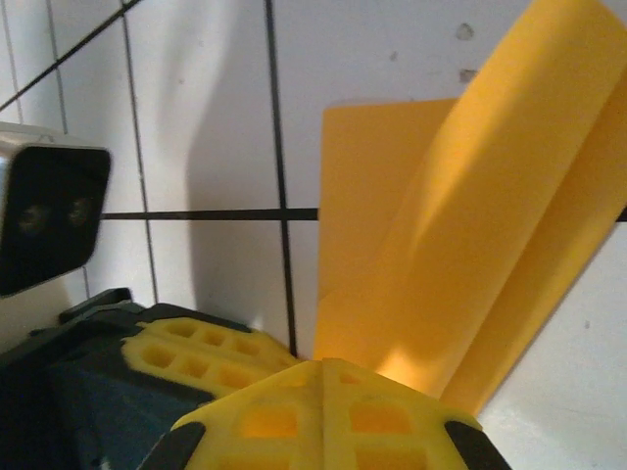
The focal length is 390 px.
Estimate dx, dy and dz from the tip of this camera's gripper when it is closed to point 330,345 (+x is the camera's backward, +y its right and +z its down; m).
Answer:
(-0.032, 0.004, 0.000)

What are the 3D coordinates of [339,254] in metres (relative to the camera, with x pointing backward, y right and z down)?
(-0.120, 0.008, 0.005)

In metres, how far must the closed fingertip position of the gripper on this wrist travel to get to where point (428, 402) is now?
0.03

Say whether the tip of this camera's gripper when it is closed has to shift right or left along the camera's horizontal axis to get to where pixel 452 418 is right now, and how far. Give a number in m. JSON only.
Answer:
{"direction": "right", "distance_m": 0.021}

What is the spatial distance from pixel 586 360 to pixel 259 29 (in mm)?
132

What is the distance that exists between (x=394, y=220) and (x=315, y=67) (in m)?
0.05

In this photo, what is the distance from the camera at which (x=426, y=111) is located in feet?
0.31

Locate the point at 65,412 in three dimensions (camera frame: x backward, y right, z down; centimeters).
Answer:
(-10.7, -6.9, 4.9)

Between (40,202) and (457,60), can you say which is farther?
(40,202)

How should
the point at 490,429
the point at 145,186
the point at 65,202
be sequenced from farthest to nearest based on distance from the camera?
the point at 145,186
the point at 65,202
the point at 490,429

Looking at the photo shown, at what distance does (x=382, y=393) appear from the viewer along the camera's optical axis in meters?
0.07

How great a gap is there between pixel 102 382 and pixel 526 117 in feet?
0.39

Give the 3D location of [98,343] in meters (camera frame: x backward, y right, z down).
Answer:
(-0.124, -0.070, 0.034)

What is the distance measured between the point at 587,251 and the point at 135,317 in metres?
0.14

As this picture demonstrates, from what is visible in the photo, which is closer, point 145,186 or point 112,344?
point 112,344

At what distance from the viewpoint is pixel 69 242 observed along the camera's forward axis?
12.7cm

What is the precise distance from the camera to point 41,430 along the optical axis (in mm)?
106

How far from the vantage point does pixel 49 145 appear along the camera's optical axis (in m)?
0.11

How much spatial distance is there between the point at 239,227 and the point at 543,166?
10.5 cm

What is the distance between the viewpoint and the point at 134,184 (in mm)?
202

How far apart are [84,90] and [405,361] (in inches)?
9.32

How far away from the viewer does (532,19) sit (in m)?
0.08

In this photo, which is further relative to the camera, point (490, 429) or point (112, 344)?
point (112, 344)

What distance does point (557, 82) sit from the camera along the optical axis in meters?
0.07

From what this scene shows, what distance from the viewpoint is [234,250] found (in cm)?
15.4

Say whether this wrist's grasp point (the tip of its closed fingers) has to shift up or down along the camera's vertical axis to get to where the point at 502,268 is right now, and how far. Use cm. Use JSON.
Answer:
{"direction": "up", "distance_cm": 2.8}

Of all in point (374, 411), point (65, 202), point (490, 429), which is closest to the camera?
point (374, 411)
